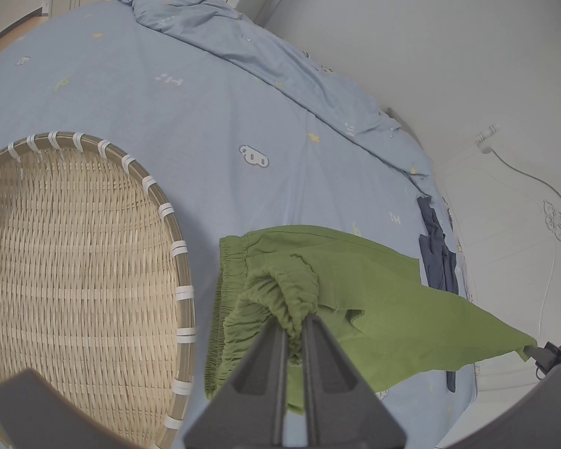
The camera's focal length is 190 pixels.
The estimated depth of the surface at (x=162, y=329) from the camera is 0.139 metres.
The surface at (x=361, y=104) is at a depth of 0.576 metres.
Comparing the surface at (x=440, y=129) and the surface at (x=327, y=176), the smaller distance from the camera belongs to the surface at (x=327, y=176).
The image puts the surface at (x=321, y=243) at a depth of 0.285 metres.
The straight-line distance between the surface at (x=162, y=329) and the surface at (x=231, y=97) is 0.393 metres.
